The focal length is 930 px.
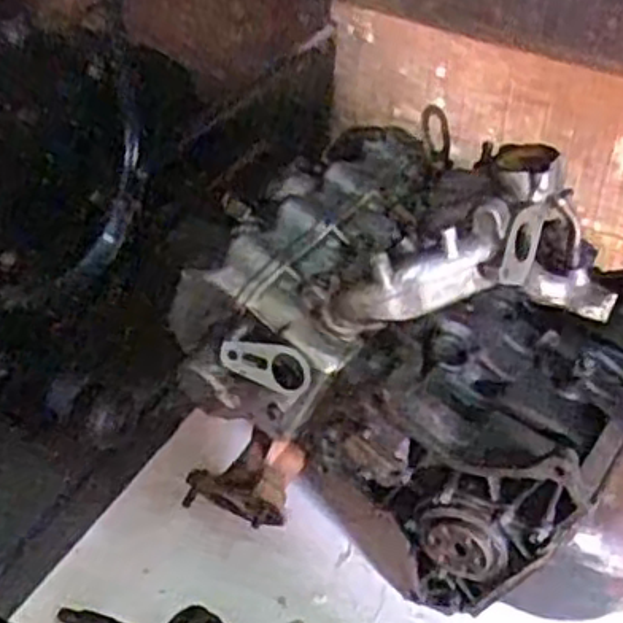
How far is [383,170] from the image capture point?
2.956 ft

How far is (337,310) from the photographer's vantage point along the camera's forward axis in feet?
2.484

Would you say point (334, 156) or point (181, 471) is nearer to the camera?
point (334, 156)

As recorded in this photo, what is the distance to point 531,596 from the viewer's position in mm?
783

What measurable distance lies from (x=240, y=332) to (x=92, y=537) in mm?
303

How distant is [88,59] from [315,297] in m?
0.239

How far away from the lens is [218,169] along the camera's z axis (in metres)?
0.847

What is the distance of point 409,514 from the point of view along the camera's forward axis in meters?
0.785

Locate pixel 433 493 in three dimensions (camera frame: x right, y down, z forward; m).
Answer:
(0.101, 0.151, 0.759)

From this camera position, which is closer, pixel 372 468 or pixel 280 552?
pixel 372 468

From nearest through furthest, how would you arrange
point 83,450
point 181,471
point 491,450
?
point 491,450, point 83,450, point 181,471

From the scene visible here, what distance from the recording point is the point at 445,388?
0.773 m

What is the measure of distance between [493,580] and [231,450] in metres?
0.357

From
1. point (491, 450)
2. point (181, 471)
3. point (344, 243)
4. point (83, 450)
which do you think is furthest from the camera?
point (181, 471)

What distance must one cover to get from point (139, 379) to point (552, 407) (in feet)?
1.270

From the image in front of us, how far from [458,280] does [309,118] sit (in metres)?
0.245

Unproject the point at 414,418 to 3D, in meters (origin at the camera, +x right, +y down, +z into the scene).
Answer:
(0.083, 0.087, 0.748)

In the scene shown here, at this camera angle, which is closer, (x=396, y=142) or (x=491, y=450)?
(x=491, y=450)

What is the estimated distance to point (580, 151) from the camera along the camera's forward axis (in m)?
1.025

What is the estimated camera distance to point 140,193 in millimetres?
822

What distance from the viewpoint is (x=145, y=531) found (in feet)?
3.098

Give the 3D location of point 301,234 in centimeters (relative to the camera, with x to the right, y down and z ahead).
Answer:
(-0.6, -6.2, 81.2)

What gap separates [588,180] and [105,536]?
63.5 centimetres
